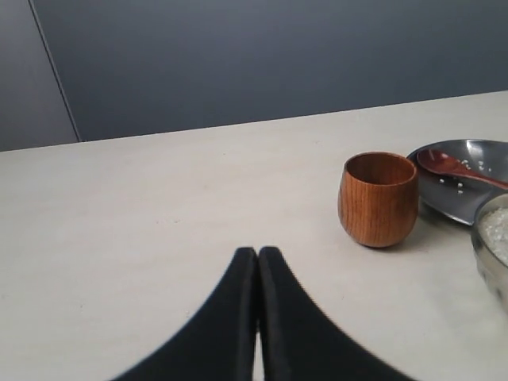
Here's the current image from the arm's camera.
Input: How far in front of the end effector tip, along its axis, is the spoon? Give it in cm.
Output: 36.3 cm
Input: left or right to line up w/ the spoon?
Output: right
